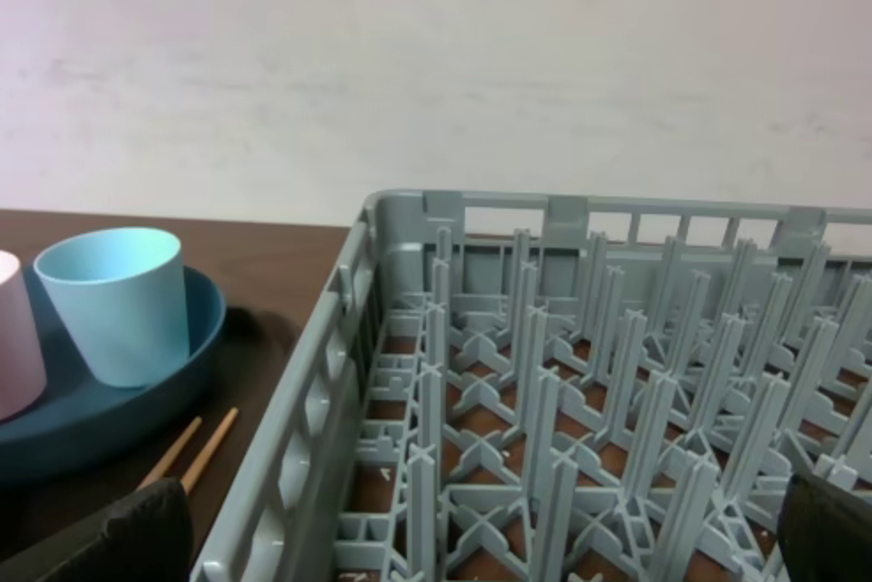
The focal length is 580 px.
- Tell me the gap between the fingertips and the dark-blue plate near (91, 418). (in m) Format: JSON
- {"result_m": 0.269}
